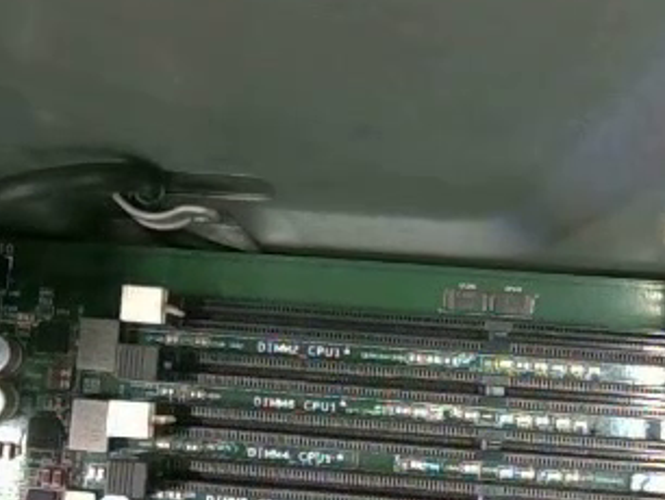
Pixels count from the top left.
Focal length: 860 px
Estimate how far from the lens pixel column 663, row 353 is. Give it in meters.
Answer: Close to 0.165 m.
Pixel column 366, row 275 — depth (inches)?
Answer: Somewhere near 6.6 in.
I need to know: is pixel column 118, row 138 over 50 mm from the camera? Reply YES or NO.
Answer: YES
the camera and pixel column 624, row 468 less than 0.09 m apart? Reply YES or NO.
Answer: NO
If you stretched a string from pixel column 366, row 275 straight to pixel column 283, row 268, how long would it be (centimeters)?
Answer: ~1.6 cm
